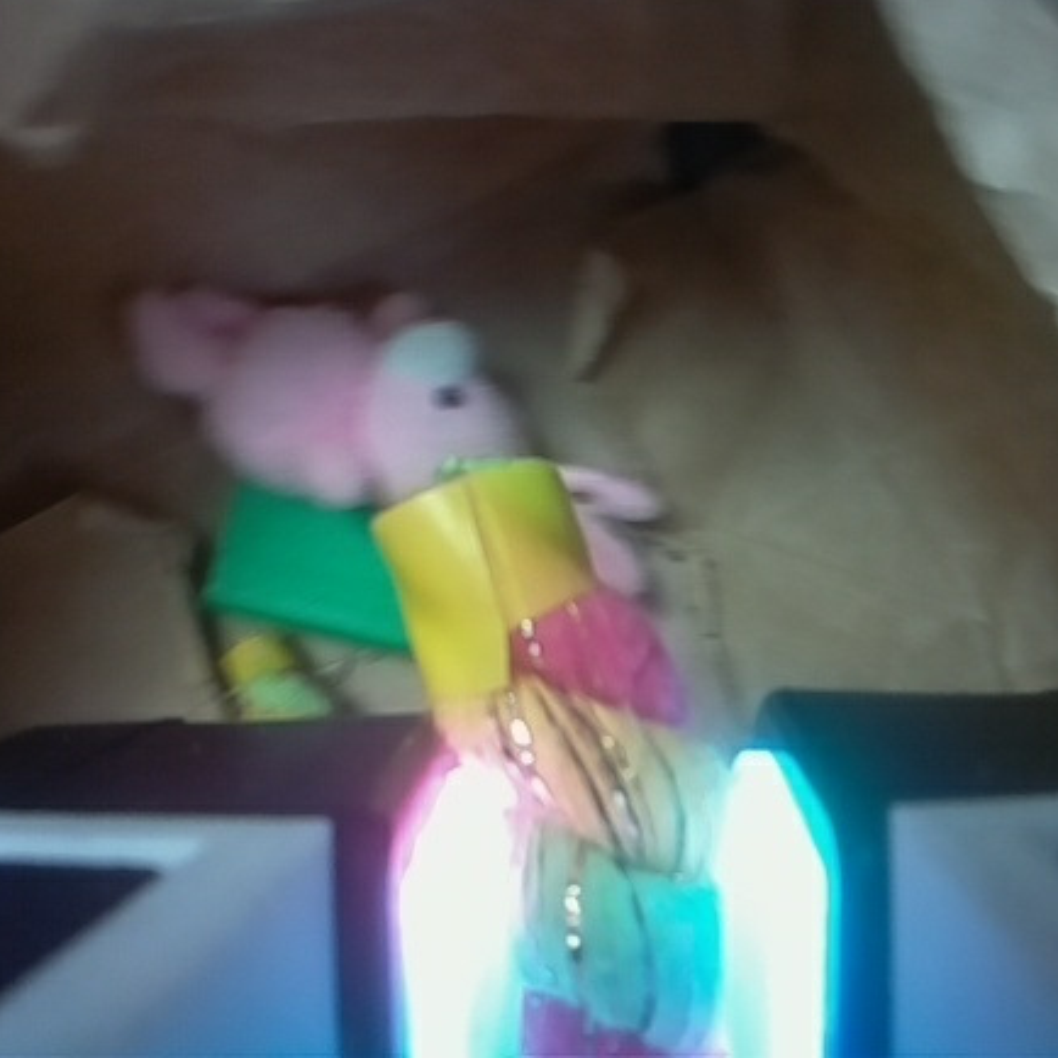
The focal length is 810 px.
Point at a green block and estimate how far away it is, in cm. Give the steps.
Position in the image: (301, 569)
Endpoints: (304, 630), (330, 511)
Span in pixels = √((330 - 304)² + (630 - 511)²) = 122 px
True span ≈ 2.7 cm
Depth = focal length × true span / span in pixels = 810 × 2.7 / 122 = 17.9 cm
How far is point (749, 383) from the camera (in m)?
0.217
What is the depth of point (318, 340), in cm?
19.1
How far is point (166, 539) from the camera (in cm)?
19.6
